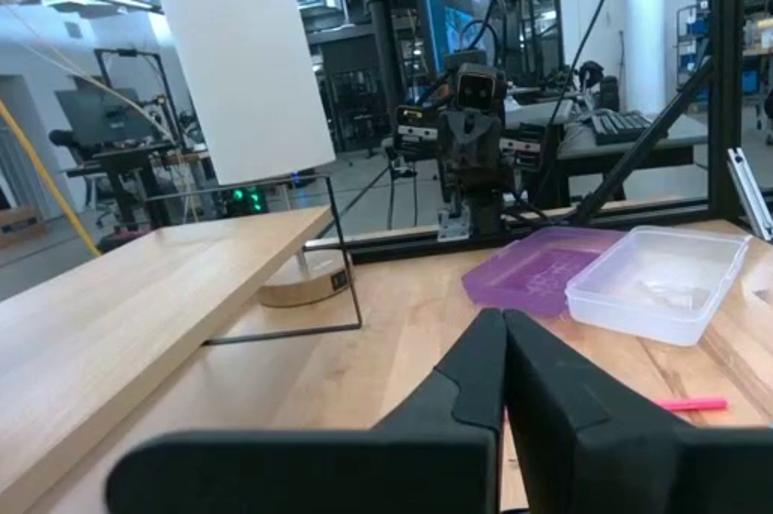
For the fingers to line up with the pink pencil, the hand should shift 16.5 cm right.
The pink pencil sits 35.2 cm from the camera.
On the wrist cam picture, the pink pencil is away from where the fingers aim, vertically, by 17.2 cm down.
